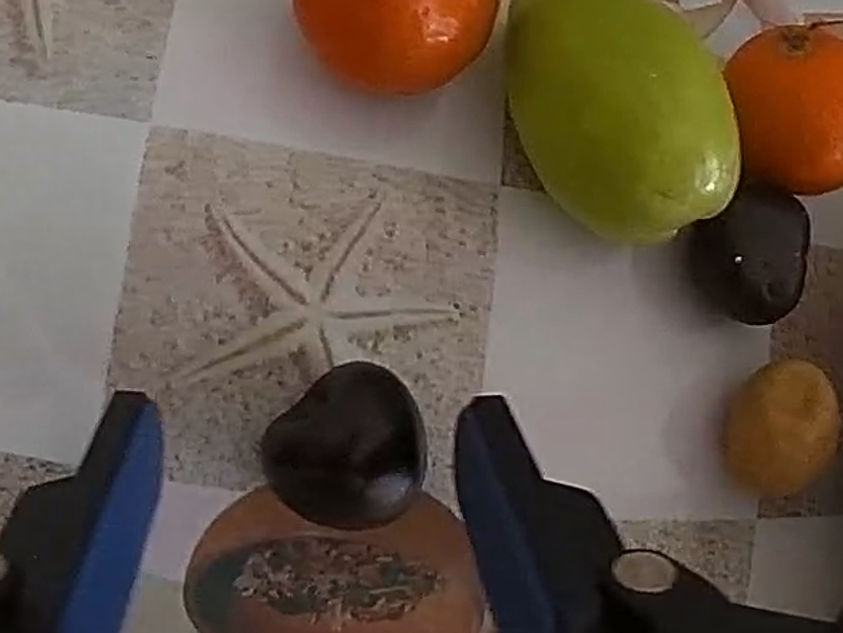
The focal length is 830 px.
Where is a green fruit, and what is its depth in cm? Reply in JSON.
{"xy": [623, 110], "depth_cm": 12.6}
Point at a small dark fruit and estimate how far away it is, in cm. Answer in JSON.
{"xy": [348, 446], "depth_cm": 12.0}
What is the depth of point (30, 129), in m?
0.14
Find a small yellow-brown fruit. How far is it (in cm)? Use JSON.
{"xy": [780, 426], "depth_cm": 12.9}
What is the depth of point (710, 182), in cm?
12.6
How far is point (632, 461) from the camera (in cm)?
14.3
